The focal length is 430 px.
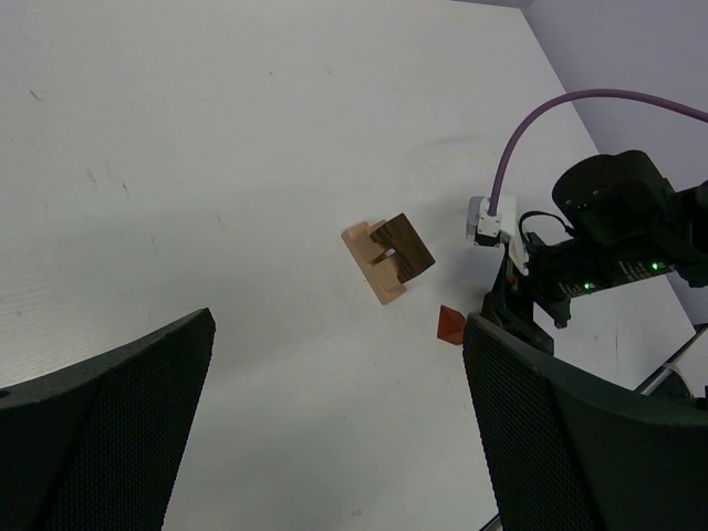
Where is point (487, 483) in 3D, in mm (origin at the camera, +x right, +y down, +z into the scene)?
(145, 231, 460)

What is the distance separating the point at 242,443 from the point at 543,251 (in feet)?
1.114

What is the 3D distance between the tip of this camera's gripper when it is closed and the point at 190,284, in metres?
0.276

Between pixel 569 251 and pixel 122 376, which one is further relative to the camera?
pixel 569 251

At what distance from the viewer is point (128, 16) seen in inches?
17.66

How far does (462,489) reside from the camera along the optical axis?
445mm

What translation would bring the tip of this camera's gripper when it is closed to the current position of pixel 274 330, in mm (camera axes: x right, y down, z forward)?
(-67, 41, 260)

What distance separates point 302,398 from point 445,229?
0.284m

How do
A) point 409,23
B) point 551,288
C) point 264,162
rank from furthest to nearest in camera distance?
point 409,23
point 264,162
point 551,288

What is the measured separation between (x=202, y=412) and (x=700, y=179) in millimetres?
855

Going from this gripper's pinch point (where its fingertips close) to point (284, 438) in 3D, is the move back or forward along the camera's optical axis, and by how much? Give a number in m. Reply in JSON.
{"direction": "forward", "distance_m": 0.232}

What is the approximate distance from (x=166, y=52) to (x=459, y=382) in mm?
480

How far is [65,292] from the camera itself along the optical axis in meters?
0.341

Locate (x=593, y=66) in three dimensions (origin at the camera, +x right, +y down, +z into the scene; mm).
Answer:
(457, -382, 811)

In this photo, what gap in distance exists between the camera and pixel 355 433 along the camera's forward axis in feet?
1.355

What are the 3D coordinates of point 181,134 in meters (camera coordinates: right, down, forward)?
(-0.171, -0.134, 0.432)

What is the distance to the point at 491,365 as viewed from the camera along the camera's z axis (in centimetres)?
11.7

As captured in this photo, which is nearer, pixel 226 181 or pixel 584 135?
pixel 226 181

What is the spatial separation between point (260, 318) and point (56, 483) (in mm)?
337

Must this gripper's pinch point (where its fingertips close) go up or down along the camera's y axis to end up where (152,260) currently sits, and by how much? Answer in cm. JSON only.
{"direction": "up", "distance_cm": 2.4}

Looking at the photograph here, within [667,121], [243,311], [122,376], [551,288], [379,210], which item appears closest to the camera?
[122,376]

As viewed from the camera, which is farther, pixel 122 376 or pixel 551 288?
pixel 551 288

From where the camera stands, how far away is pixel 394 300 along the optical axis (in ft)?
1.583

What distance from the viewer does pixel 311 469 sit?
38.3 cm

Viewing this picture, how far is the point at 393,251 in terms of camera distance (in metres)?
0.452

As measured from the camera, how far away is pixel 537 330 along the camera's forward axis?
457 millimetres

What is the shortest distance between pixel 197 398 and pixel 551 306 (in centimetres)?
39.0
